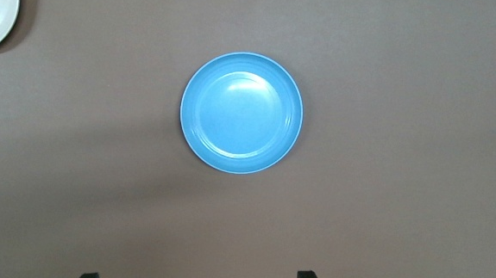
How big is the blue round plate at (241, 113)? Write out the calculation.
Actual size ≈ 20.0 cm
Opposite edges: (179, 113), (303, 113)
Size in pixels = 303 − 179 = 124 px
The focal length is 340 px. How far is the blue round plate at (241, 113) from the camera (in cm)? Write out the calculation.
Distance = focal length × actual size / size in pixels = 340 × 20.0 / 124 = 54.8 cm
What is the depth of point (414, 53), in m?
0.537
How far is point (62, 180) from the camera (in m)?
0.591
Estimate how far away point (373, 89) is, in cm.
55.1
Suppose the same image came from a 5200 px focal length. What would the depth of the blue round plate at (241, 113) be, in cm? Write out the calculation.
Distance = focal length × actual size / size in pixels = 5200 × 20.0 / 124 = 838.7 cm
